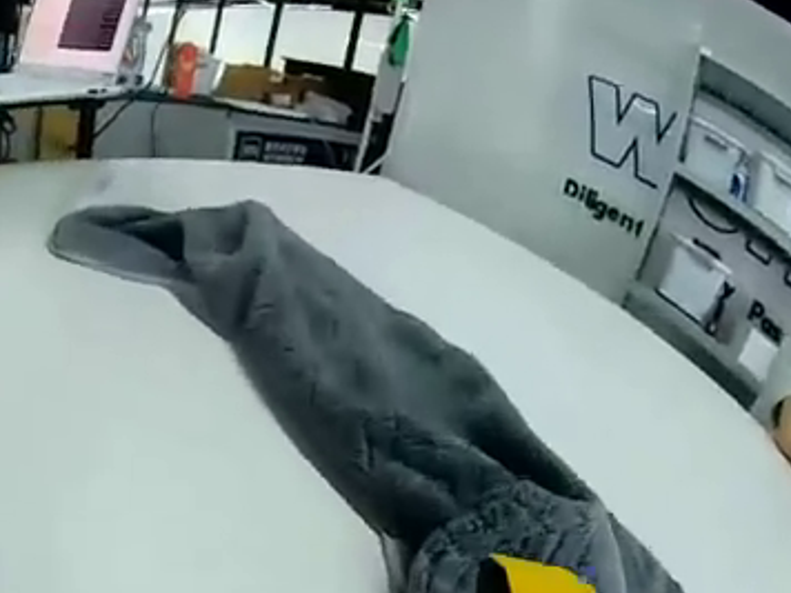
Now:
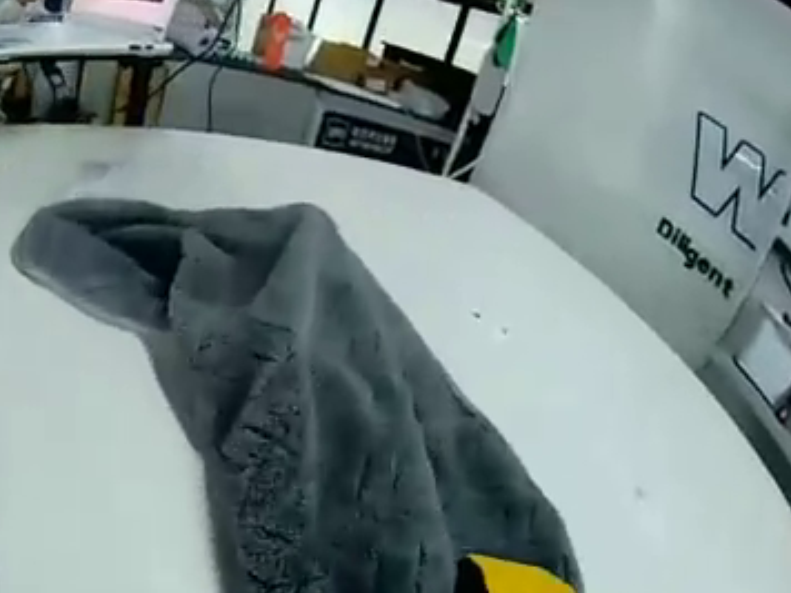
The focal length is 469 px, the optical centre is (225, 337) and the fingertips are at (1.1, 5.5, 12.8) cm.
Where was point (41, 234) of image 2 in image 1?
[74, 232]
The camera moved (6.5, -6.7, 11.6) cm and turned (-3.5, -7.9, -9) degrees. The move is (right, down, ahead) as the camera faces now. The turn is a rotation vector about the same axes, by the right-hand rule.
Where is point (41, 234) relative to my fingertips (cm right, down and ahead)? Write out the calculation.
Same point in image 1: (74, 232)
Lens distortion: small
Corrected for the turn = (74, 232) rotated by (3.5, 7.9, 9) degrees = (161, 188)
Shift in x = 161 - 41 = 120 px
Pixels from centre = 161 - 225 = -64 px
Depth = (focal length · move right - pixels from centre · move ahead) / shift = (469 · 6.5 - (-64) · 11.6) / 120 = (3048.5 - (-742.4)) / 120 = 3790.9 / 120 = 31.6 cm
Right of the camera ≈ -13.4 cm
Down from the camera ≈ -7.5 cm
Offset = (right, down, depth) - fingertips = (-13.4, -7.5, 31.6) - (1.1, 5.5, 12.8) = (-14.5, -13.0, 18.8) cm
If I closed now, would that point be between the fingertips? no
